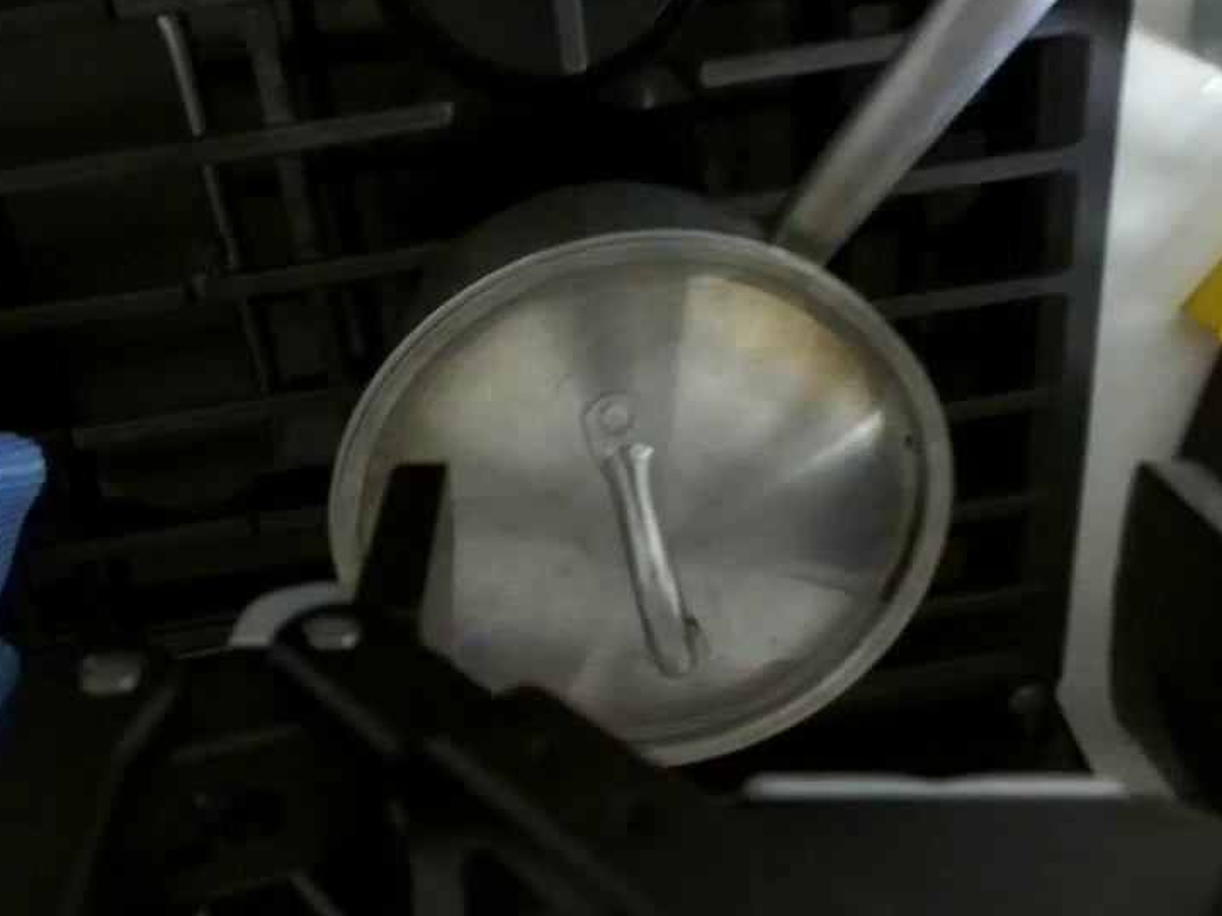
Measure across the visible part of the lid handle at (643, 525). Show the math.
Actual size ≈ 8.8 cm
Endpoints: (607, 398), (687, 674)
Apparent size = √((687 - 607)² + (674 - 398)²) = 287 px
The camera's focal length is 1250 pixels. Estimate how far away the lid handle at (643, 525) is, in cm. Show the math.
Distance from the camera = focal length × actual size / apparent size = 1250 × 8.8 / 287 = 38.3 cm
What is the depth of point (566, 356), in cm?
37.0
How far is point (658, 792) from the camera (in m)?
0.088
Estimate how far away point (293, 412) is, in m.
0.488
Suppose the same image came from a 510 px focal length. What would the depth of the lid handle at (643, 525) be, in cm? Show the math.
Distance from the camera = focal length × actual size / apparent size = 510 × 8.8 / 287 = 15.6 cm
